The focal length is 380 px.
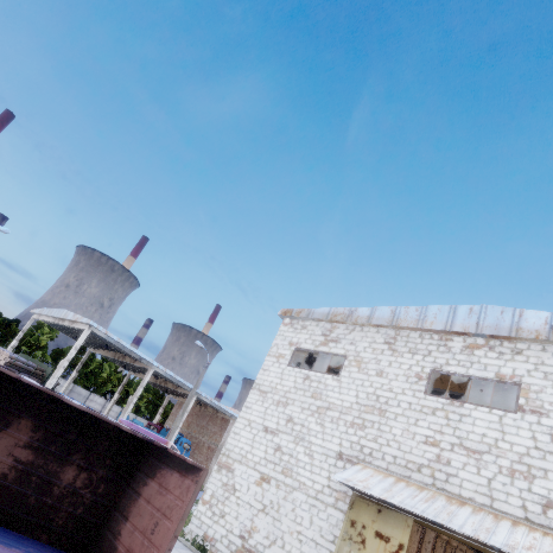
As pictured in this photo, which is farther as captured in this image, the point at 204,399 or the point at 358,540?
the point at 204,399

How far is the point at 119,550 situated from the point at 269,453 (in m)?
8.22

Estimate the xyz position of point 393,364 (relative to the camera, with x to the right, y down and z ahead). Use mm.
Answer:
(4659, 3679, 15099)

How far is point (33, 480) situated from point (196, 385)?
17.8m

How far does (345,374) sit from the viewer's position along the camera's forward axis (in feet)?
52.3

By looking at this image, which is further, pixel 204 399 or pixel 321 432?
pixel 204 399

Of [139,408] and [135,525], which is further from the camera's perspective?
[139,408]

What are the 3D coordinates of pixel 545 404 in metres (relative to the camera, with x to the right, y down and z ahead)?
(8.26, 4.03, 11.65)

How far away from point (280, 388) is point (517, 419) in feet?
30.2

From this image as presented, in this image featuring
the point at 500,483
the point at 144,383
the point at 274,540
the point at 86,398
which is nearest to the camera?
the point at 500,483

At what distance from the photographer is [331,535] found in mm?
12240

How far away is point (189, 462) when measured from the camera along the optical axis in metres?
7.97

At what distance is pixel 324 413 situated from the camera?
15.3 metres

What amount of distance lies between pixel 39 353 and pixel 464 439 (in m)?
57.3

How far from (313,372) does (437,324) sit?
556 cm

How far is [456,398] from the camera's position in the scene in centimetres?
2072

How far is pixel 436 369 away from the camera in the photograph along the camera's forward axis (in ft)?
46.2

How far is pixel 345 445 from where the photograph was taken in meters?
14.0

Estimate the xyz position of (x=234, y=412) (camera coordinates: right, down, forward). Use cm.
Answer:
(-500, 1634, 4331)

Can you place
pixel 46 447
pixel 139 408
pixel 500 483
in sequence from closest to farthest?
pixel 46 447 → pixel 500 483 → pixel 139 408

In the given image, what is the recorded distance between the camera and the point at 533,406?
38.6ft

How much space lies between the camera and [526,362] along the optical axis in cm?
1268

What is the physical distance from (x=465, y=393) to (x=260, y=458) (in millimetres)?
9851
